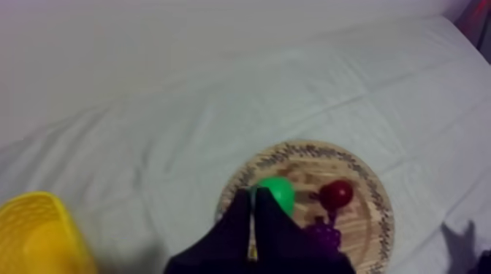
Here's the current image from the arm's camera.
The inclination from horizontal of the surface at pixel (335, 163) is 9°.
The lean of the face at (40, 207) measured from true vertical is 5°.
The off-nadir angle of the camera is 28°.
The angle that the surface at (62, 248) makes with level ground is 2°.
